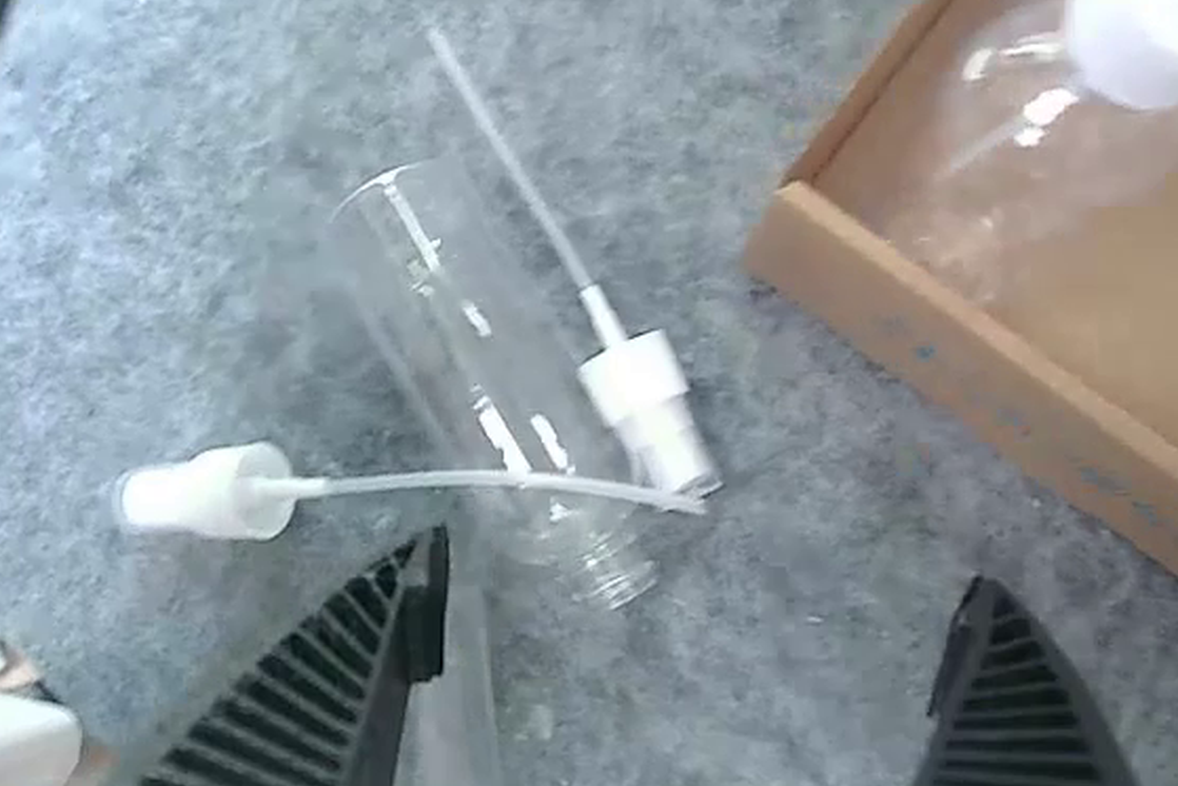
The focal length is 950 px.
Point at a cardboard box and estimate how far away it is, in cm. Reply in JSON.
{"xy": [1103, 312], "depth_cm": 23.4}
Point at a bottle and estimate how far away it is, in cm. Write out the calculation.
Location: (1069, 112)
Edges: (1005, 17), (1132, 199)
Apparent size = √((1132 − 1005)² + (199 − 17)²) = 222 px
True size ≈ 5.7 cm
Distance from the camera = focal length × true size ÷ apparent size = 950 × 5.7 ÷ 222 = 24.4 cm
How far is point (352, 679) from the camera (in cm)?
10.4
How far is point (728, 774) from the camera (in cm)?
22.9
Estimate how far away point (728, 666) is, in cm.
23.2
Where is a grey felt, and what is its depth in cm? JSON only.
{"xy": [209, 66], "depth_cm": 27.4}
